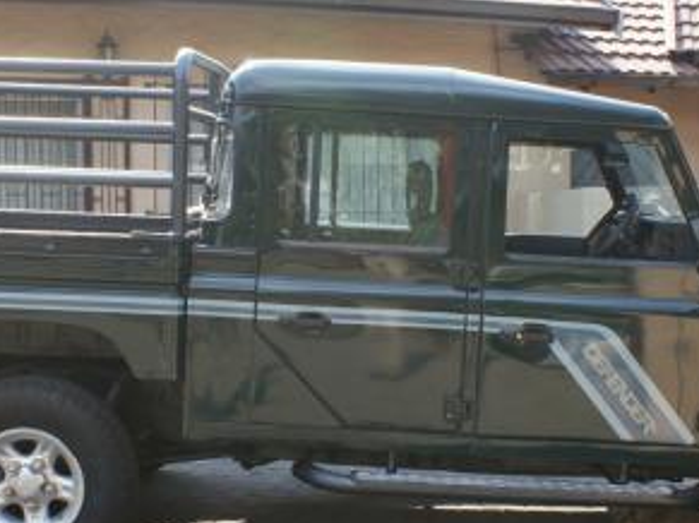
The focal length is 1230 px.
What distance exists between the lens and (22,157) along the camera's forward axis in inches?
396

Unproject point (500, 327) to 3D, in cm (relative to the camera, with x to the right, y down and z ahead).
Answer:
(63, 27, 509)

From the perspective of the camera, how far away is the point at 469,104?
5.20 metres

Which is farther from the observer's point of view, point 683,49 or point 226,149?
point 683,49

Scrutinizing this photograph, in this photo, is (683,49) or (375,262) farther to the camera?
(683,49)

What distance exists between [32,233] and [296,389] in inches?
50.8

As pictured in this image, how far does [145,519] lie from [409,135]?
2.53 m

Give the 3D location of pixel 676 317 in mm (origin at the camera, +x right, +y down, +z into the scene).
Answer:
(1362, 235, 5090)

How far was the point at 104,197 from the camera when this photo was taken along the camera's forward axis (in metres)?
10.1

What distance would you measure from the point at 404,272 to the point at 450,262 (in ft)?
0.64

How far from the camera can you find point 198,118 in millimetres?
6297

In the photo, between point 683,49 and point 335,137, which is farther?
point 683,49

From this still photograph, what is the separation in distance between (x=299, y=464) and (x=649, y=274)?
1726 mm

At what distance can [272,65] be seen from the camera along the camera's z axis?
17.4 ft

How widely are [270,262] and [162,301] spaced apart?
0.48 m

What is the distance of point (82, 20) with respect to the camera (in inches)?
405

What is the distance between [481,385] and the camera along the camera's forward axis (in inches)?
201

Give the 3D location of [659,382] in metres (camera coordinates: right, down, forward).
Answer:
(1.29, 0.51, 5.10)

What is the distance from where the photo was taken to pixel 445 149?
5194 mm

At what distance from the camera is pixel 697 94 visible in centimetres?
1202

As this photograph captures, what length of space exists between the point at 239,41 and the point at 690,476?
6354 millimetres
